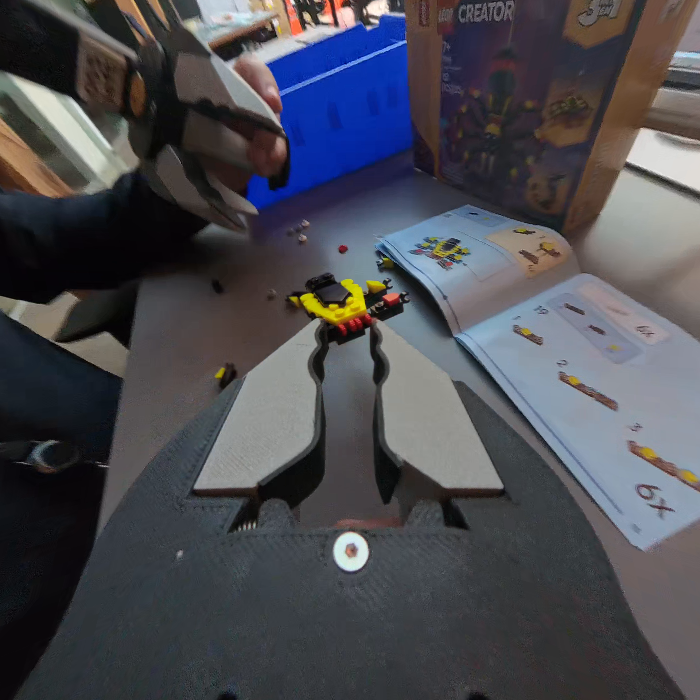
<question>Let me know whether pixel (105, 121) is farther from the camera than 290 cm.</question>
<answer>Yes.</answer>
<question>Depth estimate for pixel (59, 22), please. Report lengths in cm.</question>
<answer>Its depth is about 17.7 cm.</answer>
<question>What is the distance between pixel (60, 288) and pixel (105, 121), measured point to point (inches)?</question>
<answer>Roughly 252.5 in.</answer>
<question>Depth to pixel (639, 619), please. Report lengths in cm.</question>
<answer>It's 11.3 cm away.</answer>
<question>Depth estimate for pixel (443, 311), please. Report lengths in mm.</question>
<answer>I'd say 203 mm.</answer>
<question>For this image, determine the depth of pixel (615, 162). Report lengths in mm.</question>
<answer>Depth: 204 mm.</answer>
